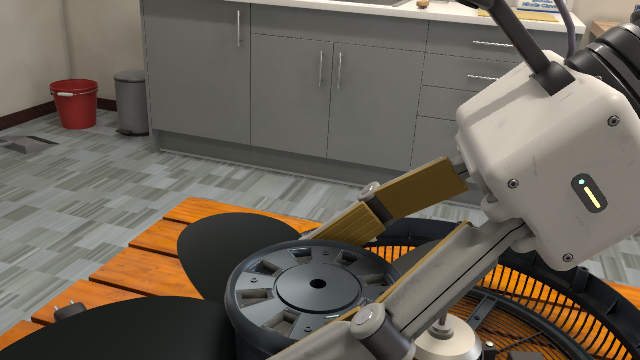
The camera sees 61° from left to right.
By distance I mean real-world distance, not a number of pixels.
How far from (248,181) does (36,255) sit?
1070 millimetres

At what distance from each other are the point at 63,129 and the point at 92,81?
0.364 m

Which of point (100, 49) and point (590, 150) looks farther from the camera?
point (100, 49)

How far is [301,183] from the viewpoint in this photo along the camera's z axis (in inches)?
112.10

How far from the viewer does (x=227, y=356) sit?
1.016 ft

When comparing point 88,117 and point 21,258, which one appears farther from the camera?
point 88,117

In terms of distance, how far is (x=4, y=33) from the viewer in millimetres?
3247

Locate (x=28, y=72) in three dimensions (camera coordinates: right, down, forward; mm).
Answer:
(-1854, -684, 3465)

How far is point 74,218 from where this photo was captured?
237.3 centimetres

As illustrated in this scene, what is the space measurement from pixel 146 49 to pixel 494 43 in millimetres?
1761

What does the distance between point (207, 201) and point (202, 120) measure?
2029 mm

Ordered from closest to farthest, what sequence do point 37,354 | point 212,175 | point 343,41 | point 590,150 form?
point 590,150
point 37,354
point 343,41
point 212,175

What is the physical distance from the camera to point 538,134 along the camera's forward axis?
21.2 cm

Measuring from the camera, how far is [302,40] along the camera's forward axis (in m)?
2.594

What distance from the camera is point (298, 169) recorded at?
9.618 feet

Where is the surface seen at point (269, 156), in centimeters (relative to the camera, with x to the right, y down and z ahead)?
(-27.4, -12.8, 295.9)

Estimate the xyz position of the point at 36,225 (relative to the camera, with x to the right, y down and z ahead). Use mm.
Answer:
(-1197, 192, 2300)

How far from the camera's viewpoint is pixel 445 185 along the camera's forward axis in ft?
1.024

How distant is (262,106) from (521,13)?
130.4cm

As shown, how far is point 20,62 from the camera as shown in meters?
3.393

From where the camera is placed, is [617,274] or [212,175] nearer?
[617,274]

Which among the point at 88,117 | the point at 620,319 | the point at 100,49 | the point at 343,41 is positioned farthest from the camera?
the point at 100,49

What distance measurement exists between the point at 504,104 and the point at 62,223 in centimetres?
239.6
